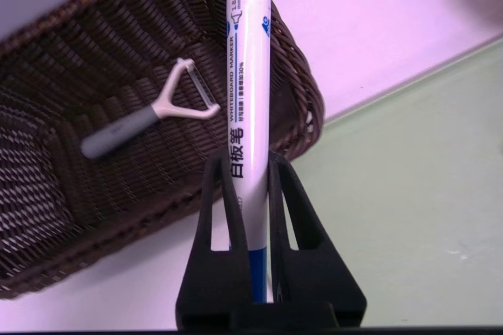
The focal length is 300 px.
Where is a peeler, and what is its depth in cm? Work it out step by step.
Position in the image: (124, 129)
Opposite edges: (82, 152), (204, 82)
Apparent span = sqrt((204 - 82)^2 + (152 - 82)^2) = 141 px
True span ≈ 14.3 cm
Depth = focal length * true span / apparent span = 300 * 14.3 / 141 = 30.4 cm
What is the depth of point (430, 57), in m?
0.275
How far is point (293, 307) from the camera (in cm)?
6.0
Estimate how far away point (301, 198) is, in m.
0.097
